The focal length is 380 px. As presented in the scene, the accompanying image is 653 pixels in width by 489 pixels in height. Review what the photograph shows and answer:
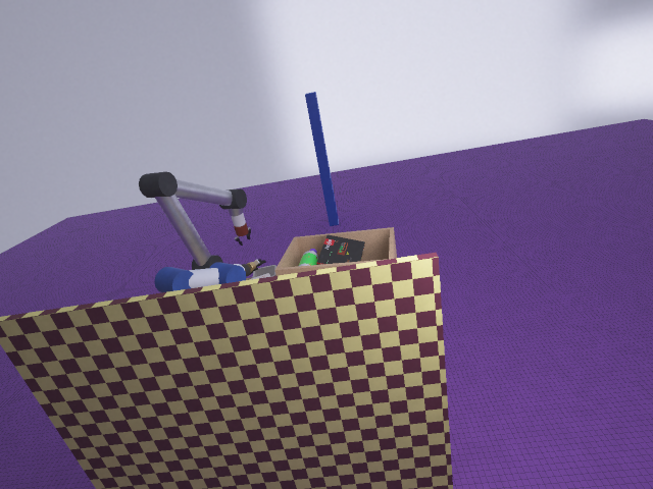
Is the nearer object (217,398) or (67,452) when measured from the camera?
(217,398)

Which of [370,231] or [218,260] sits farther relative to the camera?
[218,260]

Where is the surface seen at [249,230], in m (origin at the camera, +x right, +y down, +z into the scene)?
(-0.375, -0.067, 1.836)

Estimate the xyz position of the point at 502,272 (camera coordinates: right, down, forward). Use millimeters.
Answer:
(1151, 183, 2464)

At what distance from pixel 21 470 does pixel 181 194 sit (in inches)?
58.72

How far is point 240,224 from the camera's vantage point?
175.4cm

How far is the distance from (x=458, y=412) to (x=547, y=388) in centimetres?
39.7

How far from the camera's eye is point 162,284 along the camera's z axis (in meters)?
1.152

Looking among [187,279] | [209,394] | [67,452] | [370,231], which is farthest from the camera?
[67,452]

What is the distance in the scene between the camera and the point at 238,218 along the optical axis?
5.685 feet

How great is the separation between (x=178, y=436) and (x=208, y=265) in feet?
2.372

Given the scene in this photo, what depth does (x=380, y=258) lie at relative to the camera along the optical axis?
1.416 metres

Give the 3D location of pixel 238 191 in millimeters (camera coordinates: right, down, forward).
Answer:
(-390, -236, 1663)

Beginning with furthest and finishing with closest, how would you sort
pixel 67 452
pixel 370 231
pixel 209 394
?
pixel 67 452 > pixel 370 231 > pixel 209 394

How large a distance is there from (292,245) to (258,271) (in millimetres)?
349

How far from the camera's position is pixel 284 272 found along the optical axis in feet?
4.002

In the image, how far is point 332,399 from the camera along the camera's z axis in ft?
2.905

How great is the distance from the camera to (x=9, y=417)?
6.682ft

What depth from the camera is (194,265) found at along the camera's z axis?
61.81 inches

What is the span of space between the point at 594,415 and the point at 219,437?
1.406 metres

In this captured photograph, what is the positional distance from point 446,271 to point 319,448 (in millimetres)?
1877

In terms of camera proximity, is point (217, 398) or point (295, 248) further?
point (295, 248)

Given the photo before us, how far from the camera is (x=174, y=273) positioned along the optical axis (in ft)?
3.746
